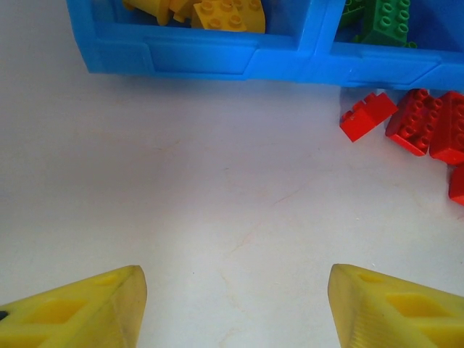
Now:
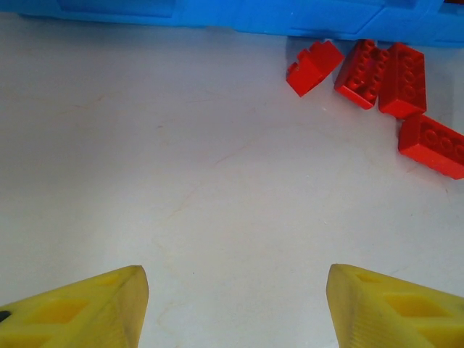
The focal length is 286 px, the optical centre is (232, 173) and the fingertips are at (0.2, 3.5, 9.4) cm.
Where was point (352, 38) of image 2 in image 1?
[406, 88]
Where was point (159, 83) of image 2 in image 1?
[227, 129]
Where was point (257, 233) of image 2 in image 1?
[310, 271]
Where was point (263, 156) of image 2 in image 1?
[317, 198]
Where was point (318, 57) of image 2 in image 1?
[372, 108]
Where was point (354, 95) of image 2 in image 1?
[406, 143]
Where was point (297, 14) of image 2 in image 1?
[355, 69]
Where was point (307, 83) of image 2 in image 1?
[360, 130]
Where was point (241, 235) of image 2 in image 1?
[295, 271]
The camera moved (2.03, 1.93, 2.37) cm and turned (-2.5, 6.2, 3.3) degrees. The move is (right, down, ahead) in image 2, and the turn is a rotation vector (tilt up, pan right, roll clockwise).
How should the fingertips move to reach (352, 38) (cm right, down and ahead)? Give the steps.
In image 1: (406, 88)
Lens distortion: small
Corrected for the turn = (406, 88) rotated by (2.5, -6.2, -3.3) degrees = (363, 71)
Shift in y = 71 − 38 = 33 px
Pixels from centre = 71 − 173 = -102 px
Depth = (focal length × move down − pixels from centre × move ahead) ÷ shift = (286 × 1.93 − (-102) × 2.37) ÷ 33 = (551.98 − (-241.74)) ÷ 33 = 793.72 ÷ 33 = 24.1 cm
Right of the camera ≈ 10.3 cm
Down from the camera ≈ -11.5 cm
Offset = (right, down, depth) − fingertips = (10.3, -11.5, 24.1) − (0.2, 3.5, 9.4) = (10.1, -15.0, 14.7) cm
Between the fingers? no
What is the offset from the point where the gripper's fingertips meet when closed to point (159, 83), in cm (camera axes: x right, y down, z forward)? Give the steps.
In image 1: (227, 129)
Lens distortion: small
Corrected for the turn = (227, 129) rotated by (2.5, -6.2, -3.3) degrees = (193, 117)
Shift in x = 193 − 159 = 34 px
Pixels from centre = 193 − 232 = -39 px
Depth = (focal length × move right − pixels from centre × move ahead) ÷ shift = (286 × 2.03 − (-39) × 2.37) ÷ 34 = (580.58 − (-92.43)) ÷ 34 = 673.01 ÷ 34 = 19.8 cm
Right of the camera = (x − centre x) × depth ÷ focal length = (159 − 232) × 19.8 ÷ 286 = -5.1 cm
Down from the camera = (y − centre y) × depth ÷ focal length = (83 − 173) × 19.8 ÷ 286 = -6.2 cm
Offset = (right, down, depth) − fingertips = (-5.1, -6.2, 19.8) − (0.2, 3.5, 9.4) = (-5.3, -9.7, 10.4) cm
Between the fingers? no
